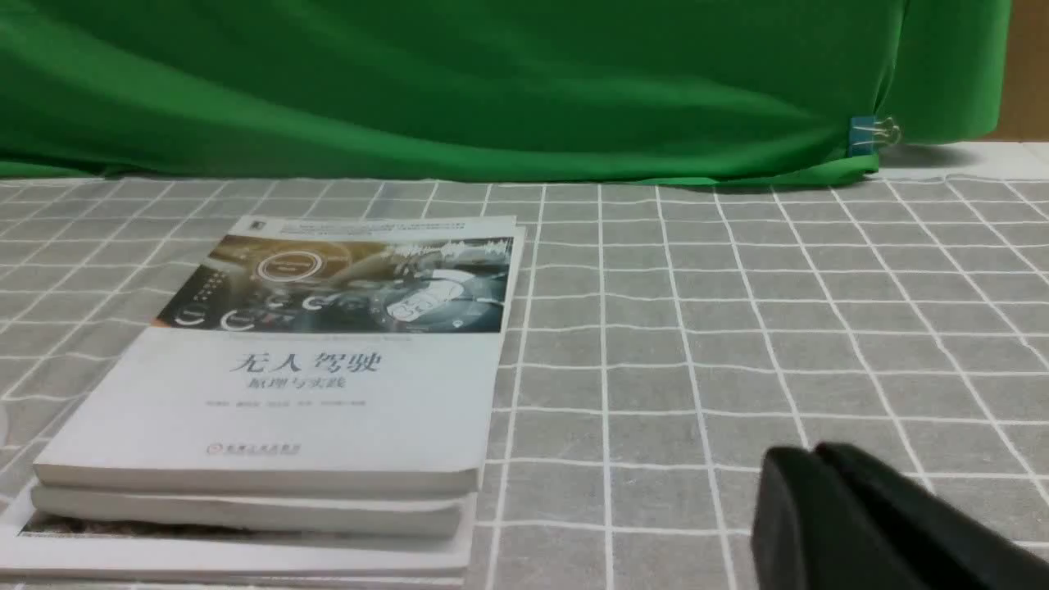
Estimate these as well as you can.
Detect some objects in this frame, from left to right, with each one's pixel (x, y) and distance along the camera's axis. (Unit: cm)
- white book: [34, 542], 31.2 cm
- white book: [301, 357], 36.7 cm
- white book: [435, 515], 29.9 cm
- green cloth: [697, 92], 60.5 cm
- blue binder clip: [867, 133], 60.7 cm

